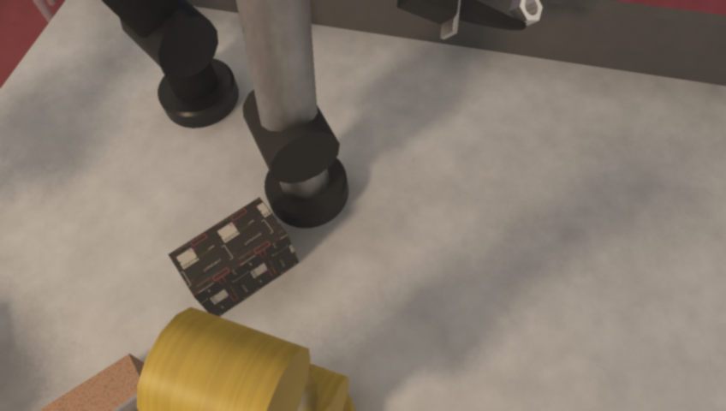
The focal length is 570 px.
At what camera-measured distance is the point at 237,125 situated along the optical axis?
0.839 meters

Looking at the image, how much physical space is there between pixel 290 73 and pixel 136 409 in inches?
12.66

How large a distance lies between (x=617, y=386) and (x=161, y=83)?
28.33 inches

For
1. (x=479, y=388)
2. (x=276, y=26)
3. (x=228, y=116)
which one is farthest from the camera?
(x=228, y=116)

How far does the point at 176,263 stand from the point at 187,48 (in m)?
0.276

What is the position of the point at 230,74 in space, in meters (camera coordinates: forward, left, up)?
(0.842, 0.194, 0.192)

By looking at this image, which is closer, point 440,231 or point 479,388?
point 479,388

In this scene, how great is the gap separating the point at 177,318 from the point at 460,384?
1.297 ft

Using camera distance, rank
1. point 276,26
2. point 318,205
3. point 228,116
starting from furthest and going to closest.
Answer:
point 228,116, point 318,205, point 276,26

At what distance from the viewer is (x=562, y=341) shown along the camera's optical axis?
65.4 centimetres

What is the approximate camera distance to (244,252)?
2.123 feet

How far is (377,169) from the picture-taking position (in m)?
0.785

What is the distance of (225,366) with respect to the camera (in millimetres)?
313

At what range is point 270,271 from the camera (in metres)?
0.692

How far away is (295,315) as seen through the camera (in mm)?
690

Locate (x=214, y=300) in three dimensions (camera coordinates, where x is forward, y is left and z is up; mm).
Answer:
(658, 170, -108)

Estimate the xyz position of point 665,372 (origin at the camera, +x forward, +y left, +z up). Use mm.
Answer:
(630, -332, -183)

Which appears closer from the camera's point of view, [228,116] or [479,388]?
[479,388]

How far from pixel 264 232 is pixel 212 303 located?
0.333 ft

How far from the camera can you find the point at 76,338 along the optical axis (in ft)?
2.278

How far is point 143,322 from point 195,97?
0.319 meters

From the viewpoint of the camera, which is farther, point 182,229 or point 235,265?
point 182,229

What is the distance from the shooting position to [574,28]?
31.52 inches
